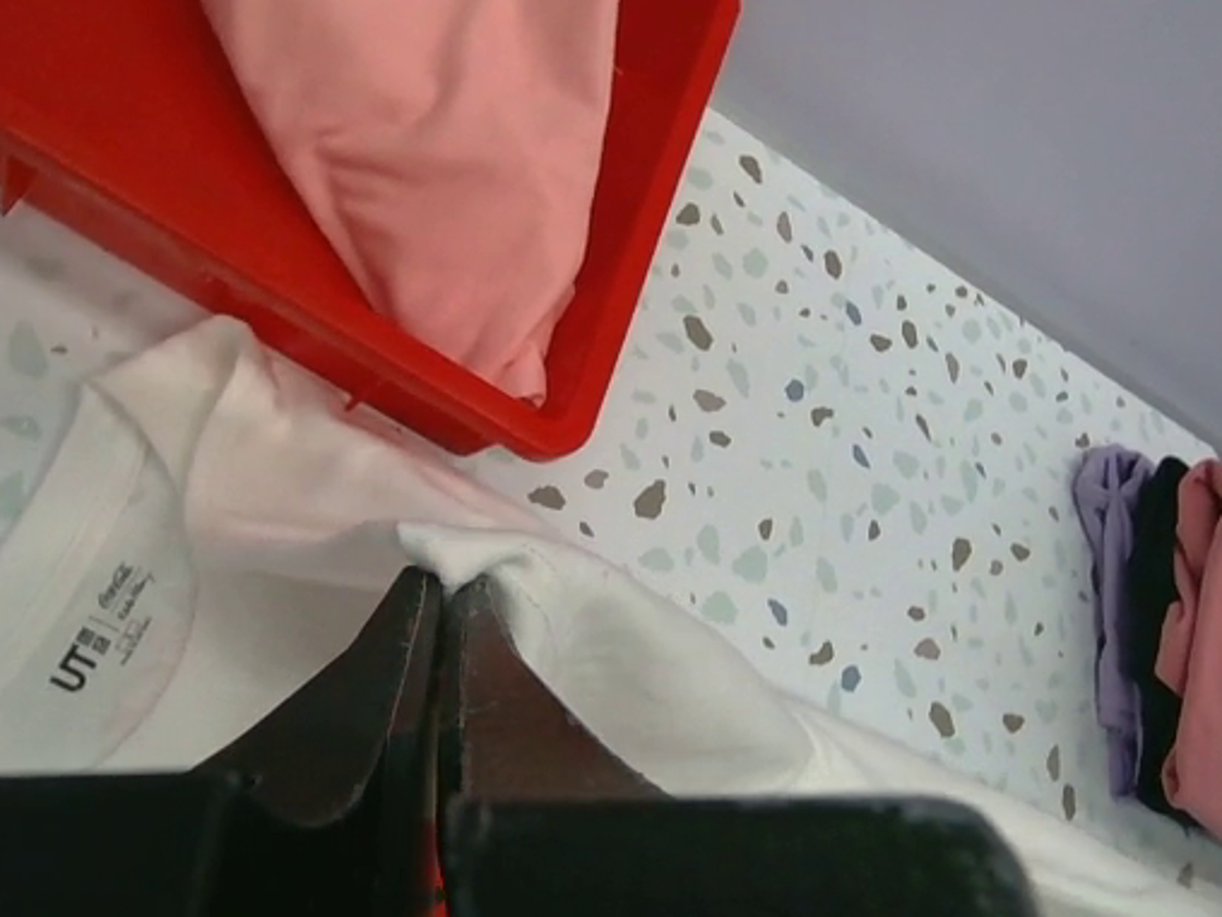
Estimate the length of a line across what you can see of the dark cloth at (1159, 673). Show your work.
Real span ≈ 20.2 cm
Opposite edges: (1154, 475), (1163, 812)
Apparent span = √((1163 - 1154)² + (812 - 475)²) = 337 px
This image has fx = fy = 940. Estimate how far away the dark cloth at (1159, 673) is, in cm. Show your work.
Depth = focal length · real span / apparent span = 940 · 20.2 / 337 = 56.3 cm
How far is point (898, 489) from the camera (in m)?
0.543
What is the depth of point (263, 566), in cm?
35.0
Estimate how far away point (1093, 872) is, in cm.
52.8
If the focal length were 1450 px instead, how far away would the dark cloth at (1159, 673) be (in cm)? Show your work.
Depth = focal length · real span / apparent span = 1450 · 20.2 / 337 = 86.9 cm
